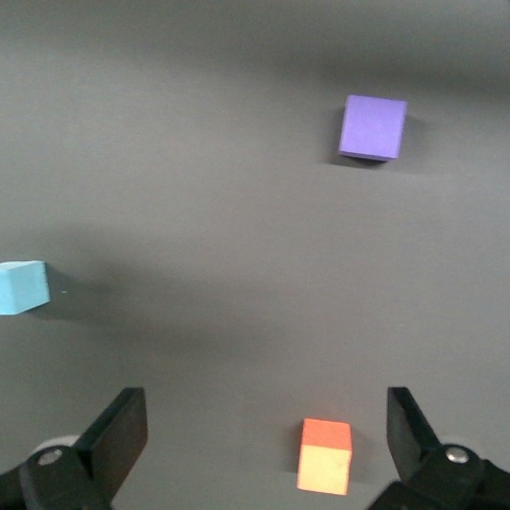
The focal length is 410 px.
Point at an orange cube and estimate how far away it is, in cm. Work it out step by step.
Location: (323, 470)
Endpoints: (298, 453), (351, 459)
Size in the image = sqrt((351 - 298)^2 + (459 - 453)^2) = 53 px
Real size ≈ 6.5 cm
Depth = focal length * real size / size in the image = 410 * 6.5 / 53 = 50.3 cm
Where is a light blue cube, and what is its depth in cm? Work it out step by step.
Location: (9, 288)
Endpoints: (4, 263), (12, 314)
Size in the image = sqrt((12 - 4)^2 + (314 - 263)^2) = 52 px
Real size ≈ 6.8 cm
Depth = focal length * real size / size in the image = 410 * 6.8 / 52 = 53.6 cm
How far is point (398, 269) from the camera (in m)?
0.520
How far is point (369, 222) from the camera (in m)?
0.515
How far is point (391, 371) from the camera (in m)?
0.542
